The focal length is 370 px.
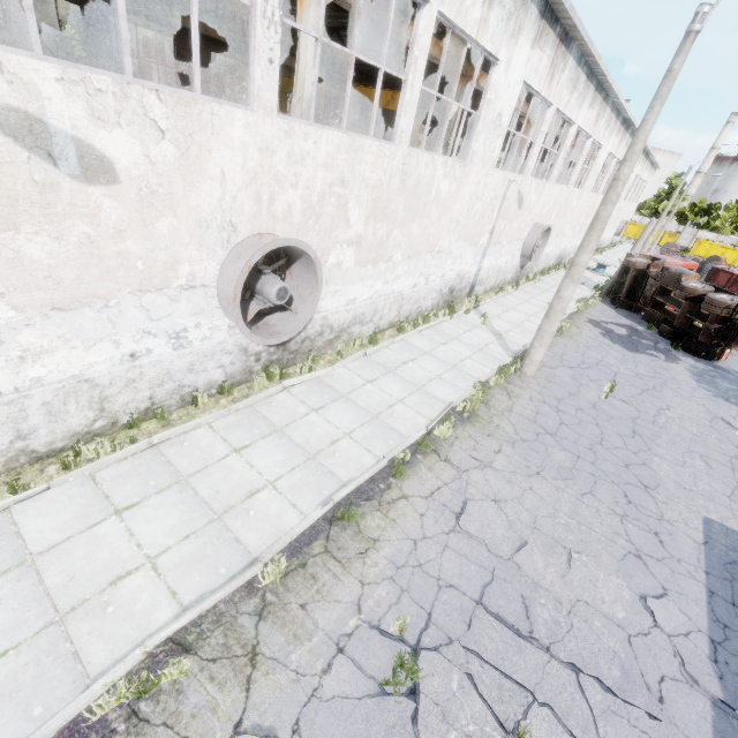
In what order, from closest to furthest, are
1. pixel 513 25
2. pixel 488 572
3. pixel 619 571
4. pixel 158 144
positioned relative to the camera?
pixel 158 144 < pixel 488 572 < pixel 619 571 < pixel 513 25

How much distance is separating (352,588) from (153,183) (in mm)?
6483

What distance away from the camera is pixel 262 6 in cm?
541

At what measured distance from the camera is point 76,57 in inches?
879

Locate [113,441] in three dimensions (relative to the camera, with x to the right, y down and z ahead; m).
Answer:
(-4.31, 1.22, 6.22)

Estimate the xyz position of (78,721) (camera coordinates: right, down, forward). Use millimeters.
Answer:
(-2857, 3470, 3635)

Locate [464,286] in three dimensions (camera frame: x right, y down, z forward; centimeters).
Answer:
(421, -365, 1634)

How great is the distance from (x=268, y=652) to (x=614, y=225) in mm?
52801

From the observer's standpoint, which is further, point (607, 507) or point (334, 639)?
point (607, 507)

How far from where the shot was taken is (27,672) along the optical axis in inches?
152

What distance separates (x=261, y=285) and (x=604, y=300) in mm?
22800

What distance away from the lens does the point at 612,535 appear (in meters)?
6.95

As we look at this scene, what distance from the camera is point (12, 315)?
15.9 ft

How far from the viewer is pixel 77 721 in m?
3.63

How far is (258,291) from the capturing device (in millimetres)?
7438

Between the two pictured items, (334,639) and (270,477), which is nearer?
(334,639)

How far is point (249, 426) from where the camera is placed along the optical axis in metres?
7.55

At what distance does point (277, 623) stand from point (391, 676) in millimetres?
1521

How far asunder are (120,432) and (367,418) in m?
4.84

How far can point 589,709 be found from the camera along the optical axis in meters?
4.50

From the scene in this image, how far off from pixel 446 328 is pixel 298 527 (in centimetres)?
1010

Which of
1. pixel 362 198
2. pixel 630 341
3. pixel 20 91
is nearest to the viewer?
pixel 20 91

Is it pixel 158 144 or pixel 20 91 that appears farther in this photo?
pixel 158 144
